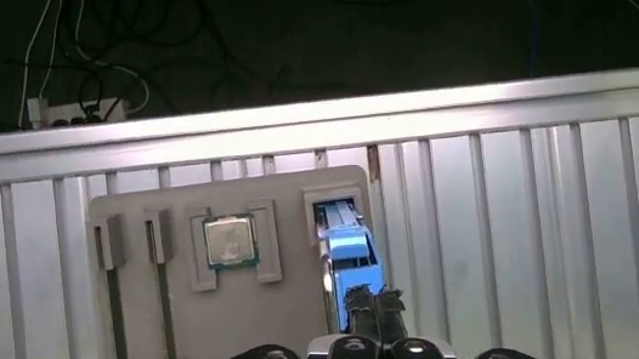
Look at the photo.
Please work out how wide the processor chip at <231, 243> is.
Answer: 3.5 centimeters
